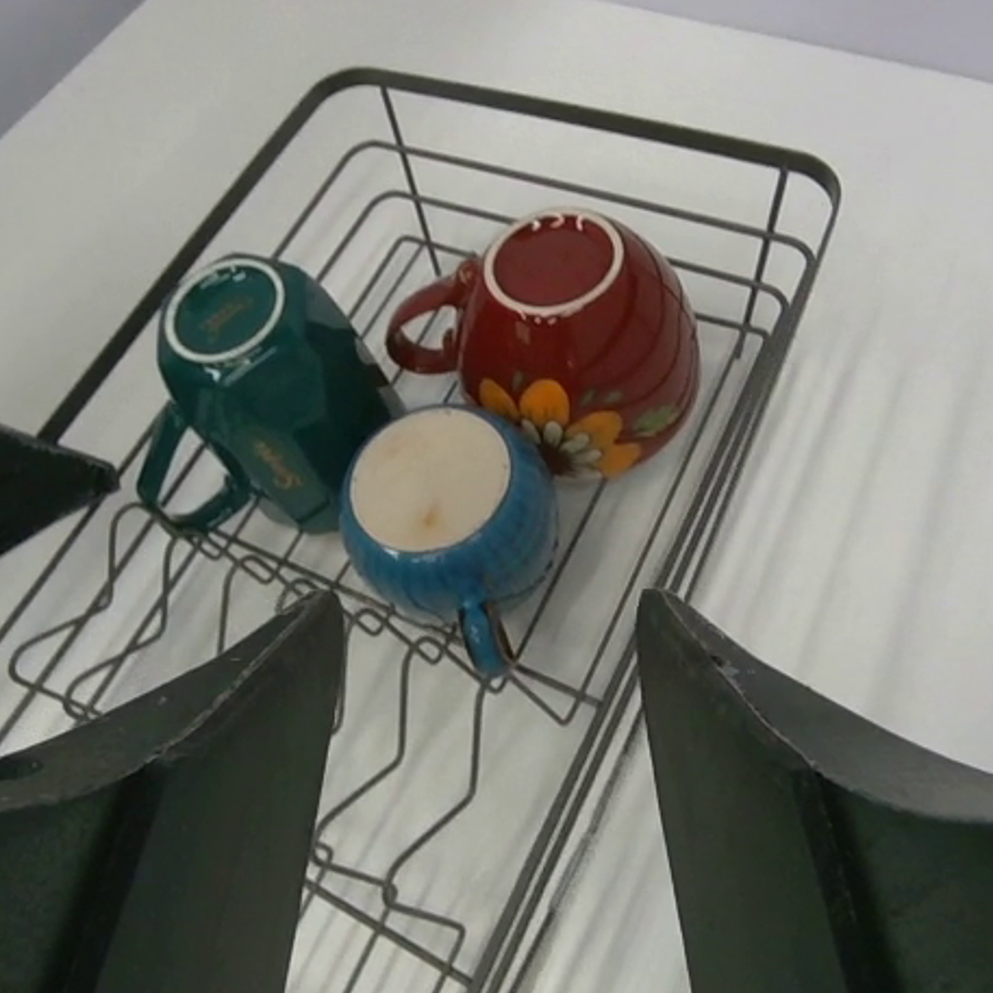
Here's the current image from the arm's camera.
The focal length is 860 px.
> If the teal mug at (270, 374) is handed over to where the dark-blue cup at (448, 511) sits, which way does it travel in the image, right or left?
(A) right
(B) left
(A) right
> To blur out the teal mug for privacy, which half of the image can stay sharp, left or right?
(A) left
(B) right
(B) right
